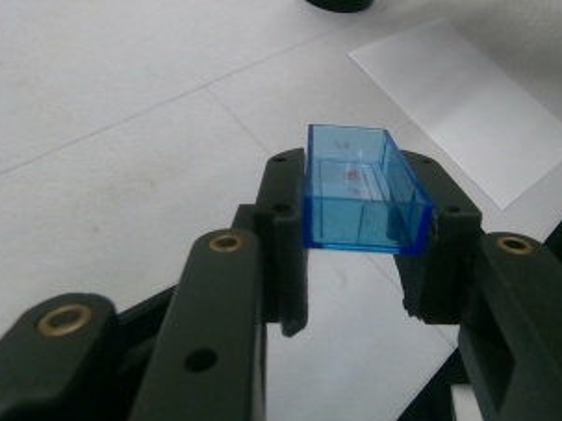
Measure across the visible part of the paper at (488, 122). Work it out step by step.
Physical size ≈ 14.4 cm
Opposite edges: (399, 33), (541, 175)
Size in pixels = √((541 − 399)² + (175 − 33)²) = 201 px
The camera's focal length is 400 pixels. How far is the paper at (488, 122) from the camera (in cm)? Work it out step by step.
Distance from the camera = focal length × physical size ÷ size in pixels = 400 × 14.4 ÷ 201 = 28.7 cm
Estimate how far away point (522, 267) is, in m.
0.074
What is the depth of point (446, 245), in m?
0.088
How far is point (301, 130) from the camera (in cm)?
23.4
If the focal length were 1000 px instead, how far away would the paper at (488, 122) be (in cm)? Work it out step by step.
Distance from the camera = focal length × physical size ÷ size in pixels = 1000 × 14.4 ÷ 201 = 71.6 cm
